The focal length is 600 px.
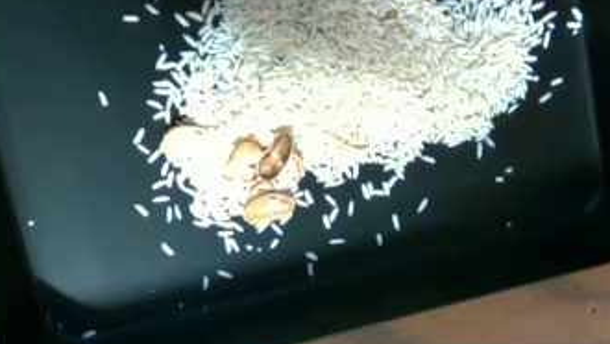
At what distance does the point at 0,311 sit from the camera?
0.200m

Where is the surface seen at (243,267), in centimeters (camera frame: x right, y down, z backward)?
(-2.6, 4.0, -24.9)

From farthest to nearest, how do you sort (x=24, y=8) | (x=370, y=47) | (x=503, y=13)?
1. (x=503, y=13)
2. (x=370, y=47)
3. (x=24, y=8)

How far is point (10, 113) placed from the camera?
22.3 cm

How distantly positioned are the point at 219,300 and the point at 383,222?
7.8 centimetres

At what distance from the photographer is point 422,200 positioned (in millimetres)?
268

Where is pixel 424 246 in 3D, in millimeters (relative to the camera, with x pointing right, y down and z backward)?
(50, 33, -269)

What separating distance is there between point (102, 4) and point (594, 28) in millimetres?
205

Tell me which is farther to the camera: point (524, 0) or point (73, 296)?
point (524, 0)

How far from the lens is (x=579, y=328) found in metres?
0.294

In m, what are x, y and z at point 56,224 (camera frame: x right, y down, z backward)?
(-0.100, 0.021, -0.230)

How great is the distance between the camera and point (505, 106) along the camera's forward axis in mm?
274

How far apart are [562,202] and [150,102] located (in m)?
0.185

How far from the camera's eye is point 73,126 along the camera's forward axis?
230 millimetres

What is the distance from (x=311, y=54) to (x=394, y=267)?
3.80 inches

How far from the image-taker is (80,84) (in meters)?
0.230

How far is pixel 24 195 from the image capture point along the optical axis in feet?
0.741

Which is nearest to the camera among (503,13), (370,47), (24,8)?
(24,8)

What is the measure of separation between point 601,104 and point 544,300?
0.089 metres

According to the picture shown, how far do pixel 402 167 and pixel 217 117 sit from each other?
0.268ft

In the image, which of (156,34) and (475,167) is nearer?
(156,34)

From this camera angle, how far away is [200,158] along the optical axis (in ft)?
0.789

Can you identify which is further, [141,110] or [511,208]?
[511,208]
